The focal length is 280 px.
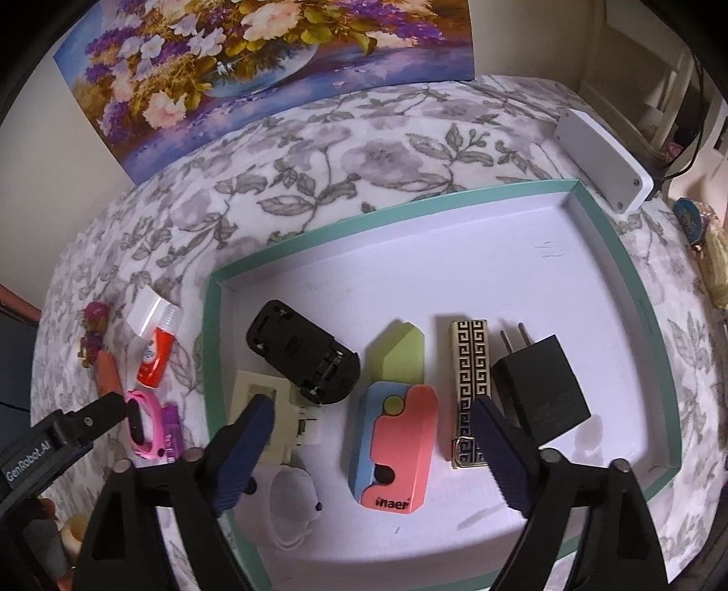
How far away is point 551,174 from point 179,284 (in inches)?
14.16

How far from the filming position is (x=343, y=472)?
14.6cm

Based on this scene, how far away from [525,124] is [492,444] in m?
0.313

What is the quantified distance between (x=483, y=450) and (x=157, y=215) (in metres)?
0.417

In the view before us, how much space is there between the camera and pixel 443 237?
181 millimetres

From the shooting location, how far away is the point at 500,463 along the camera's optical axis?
76 mm

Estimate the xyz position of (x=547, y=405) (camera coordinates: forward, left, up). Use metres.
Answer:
(0.111, -0.087, -0.041)

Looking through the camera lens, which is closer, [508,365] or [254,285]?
[508,365]

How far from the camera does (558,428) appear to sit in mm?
105

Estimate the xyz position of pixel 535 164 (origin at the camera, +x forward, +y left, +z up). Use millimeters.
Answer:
(194, -152, 142)

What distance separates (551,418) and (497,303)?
0.078 meters

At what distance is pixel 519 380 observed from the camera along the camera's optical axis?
119 millimetres

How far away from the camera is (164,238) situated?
0.249m

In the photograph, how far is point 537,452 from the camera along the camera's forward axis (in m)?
0.067

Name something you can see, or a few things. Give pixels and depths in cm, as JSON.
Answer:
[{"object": "tray", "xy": [605, 255], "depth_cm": 14.5}]

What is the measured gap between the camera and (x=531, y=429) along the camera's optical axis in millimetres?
108

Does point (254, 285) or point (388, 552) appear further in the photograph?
point (254, 285)

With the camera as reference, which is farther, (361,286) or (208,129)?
(208,129)
